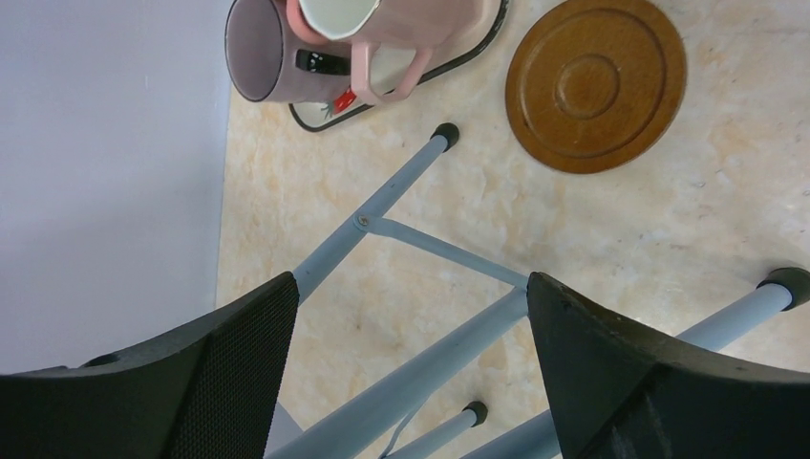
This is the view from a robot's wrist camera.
Q1. Considering only straight-line distance, is the pale pink cup at (412, 24) more than 7.8 centimetres from the gripper's fingertips?
A1. yes

Q2. Is the handle at (364, 48) outside the sphere of radius 10 centimetres centered on the gripper fingertips?
A2. yes

